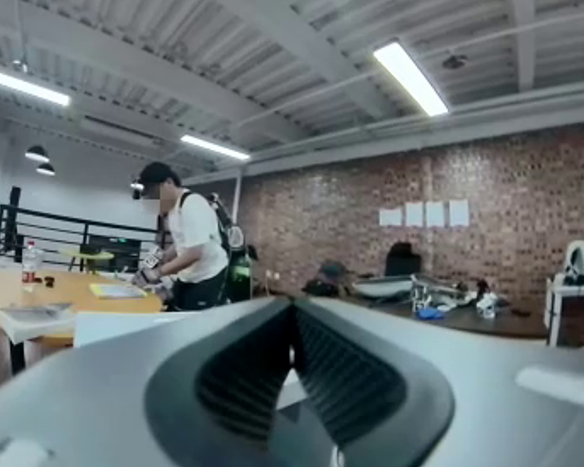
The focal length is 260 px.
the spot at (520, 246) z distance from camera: 2.30 m.
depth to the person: 1.49 m.
